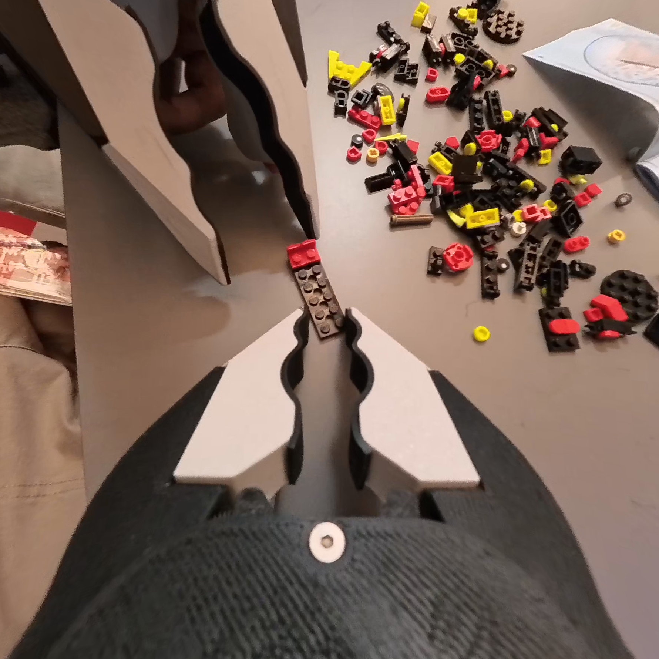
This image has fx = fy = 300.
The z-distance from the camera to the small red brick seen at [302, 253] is 6.4 inches.
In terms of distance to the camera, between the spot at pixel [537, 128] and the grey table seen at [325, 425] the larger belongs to the spot at pixel [537, 128].
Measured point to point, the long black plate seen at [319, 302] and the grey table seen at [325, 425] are 2.5 inches apart.
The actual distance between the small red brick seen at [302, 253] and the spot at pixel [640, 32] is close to 13.0 inches.
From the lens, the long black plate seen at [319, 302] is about 6.2 inches away.
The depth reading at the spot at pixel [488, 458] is 2.6 inches.
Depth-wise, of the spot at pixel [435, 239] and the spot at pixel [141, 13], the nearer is the spot at pixel [141, 13].
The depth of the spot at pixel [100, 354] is 5.6 inches.
